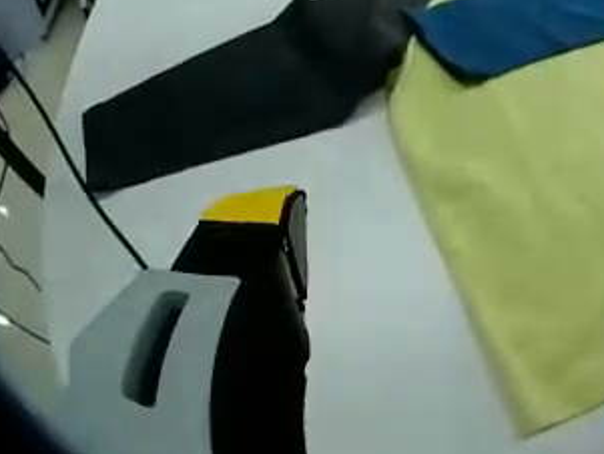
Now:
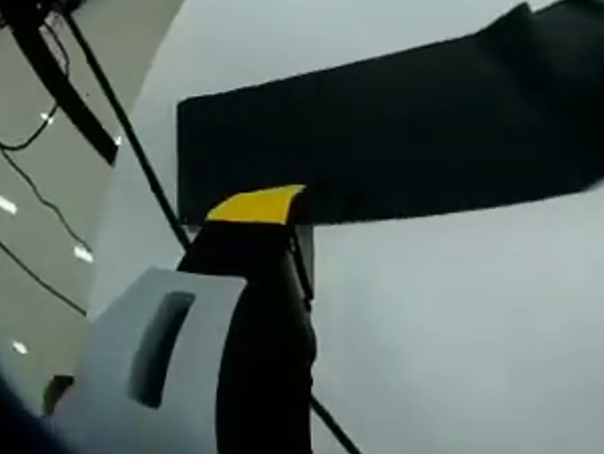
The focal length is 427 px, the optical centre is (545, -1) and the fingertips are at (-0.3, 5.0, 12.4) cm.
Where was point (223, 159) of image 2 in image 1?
[116, 146]
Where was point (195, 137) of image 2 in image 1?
[96, 139]
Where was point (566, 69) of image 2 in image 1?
[335, 35]
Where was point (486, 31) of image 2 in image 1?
[279, 17]
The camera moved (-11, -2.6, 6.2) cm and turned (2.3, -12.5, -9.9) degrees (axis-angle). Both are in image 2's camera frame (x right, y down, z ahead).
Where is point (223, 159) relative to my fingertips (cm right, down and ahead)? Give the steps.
Same point in image 1: (116, 146)
Lens distortion: too large to triangulate
Depth by eye ≈ 16.9 cm
Right of the camera ≈ -17.3 cm
Down from the camera ≈ 8.6 cm
Offset = (right, down, depth) - fingertips = (-17.3, 8.6, 16.9) - (-0.3, 5.0, 12.4) = (-17.0, 3.6, 4.5) cm
Would closing now pinch that exact spot? no
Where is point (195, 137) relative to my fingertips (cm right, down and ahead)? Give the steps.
Same point in image 1: (96, 139)
Lens distortion: too large to triangulate
Depth by eye ≈ 17.2 cm
Right of the camera ≈ -19.9 cm
Down from the camera ≈ 7.9 cm
Offset = (right, down, depth) - fingertips = (-19.9, 7.9, 17.2) - (-0.3, 5.0, 12.4) = (-19.6, 2.9, 4.8) cm
Would closing now pinch that exact spot? no
